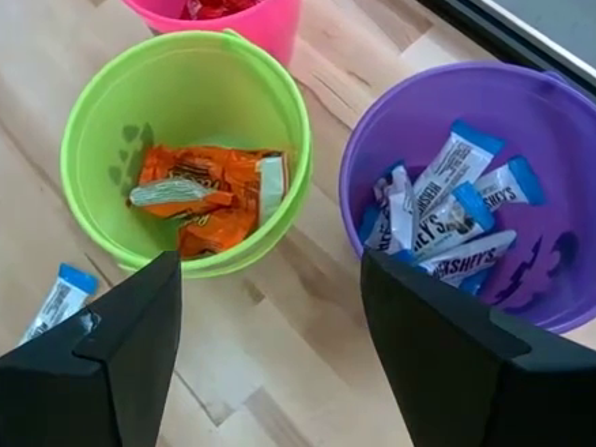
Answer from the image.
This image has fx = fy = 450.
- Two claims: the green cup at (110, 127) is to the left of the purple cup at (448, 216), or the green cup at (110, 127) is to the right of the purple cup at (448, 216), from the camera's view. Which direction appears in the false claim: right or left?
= right
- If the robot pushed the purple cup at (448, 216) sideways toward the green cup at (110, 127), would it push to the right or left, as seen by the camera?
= left
